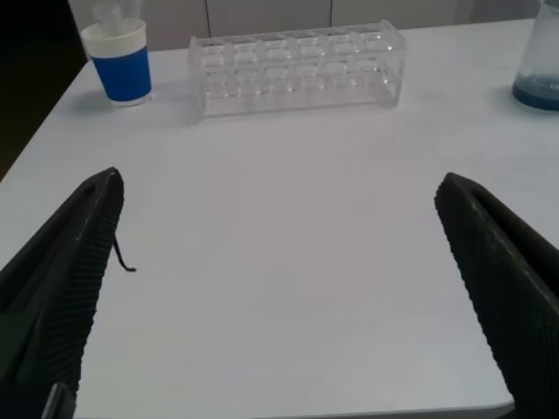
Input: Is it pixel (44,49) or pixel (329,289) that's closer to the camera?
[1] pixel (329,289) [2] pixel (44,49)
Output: 1
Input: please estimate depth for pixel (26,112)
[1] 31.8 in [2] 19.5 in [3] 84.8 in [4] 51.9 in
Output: 3
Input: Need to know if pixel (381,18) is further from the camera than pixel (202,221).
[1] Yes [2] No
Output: 1
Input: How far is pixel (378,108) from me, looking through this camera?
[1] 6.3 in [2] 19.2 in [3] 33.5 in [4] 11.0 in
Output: 2
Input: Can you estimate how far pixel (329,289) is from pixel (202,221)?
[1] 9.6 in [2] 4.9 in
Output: 2
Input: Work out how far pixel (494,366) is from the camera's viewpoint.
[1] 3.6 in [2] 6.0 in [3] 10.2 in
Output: 3
